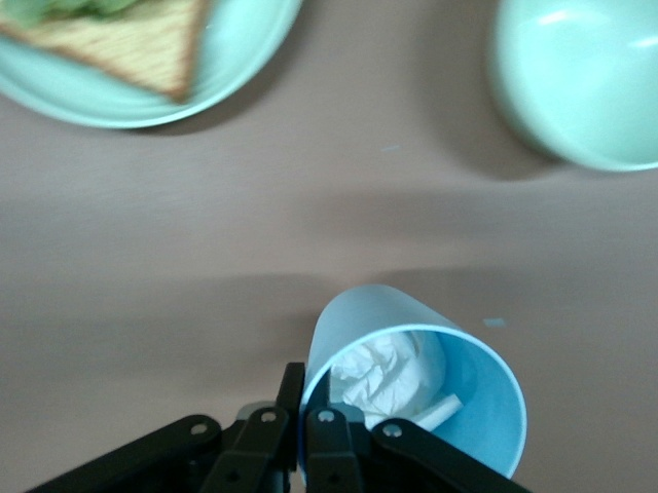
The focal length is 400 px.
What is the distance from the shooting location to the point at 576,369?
274mm

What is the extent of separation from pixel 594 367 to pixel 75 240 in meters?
0.352

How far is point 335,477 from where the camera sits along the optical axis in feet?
0.285

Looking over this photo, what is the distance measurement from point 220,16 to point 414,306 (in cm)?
18.8

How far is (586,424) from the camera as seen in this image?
28.1 cm

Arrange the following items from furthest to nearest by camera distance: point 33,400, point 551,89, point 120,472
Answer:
point 33,400 > point 551,89 > point 120,472

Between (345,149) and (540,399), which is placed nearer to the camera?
(345,149)

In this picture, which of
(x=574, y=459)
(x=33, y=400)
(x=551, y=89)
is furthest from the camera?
(x=574, y=459)

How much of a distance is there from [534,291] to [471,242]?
0.055m

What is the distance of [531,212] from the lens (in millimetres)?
255

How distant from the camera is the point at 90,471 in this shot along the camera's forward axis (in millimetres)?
94

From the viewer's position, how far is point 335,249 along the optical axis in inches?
9.91

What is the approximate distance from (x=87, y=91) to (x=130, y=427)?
21.0 cm

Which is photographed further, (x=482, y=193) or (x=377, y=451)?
(x=482, y=193)

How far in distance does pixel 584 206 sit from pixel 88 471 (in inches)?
11.30

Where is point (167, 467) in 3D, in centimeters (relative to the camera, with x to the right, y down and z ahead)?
(-4.1, 5.4, 9.8)

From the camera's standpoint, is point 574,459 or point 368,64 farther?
point 574,459

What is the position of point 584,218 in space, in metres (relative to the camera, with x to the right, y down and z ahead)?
(0.165, -0.021, 0.258)

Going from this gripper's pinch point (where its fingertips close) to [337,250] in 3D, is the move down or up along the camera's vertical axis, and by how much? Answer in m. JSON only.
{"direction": "up", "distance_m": 0.063}

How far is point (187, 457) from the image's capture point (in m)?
0.102

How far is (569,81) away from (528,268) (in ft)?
0.381

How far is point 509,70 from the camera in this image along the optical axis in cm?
20.3

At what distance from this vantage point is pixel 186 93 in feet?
0.712

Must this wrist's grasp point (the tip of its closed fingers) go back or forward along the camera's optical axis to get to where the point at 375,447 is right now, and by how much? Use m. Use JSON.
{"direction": "back", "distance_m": 0.057}

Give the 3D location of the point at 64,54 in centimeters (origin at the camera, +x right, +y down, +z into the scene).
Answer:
(-14.1, -10.3, 20.7)

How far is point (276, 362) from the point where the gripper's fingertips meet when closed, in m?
0.100

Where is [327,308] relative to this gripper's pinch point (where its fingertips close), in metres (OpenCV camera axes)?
(0.008, -0.031, 0.055)
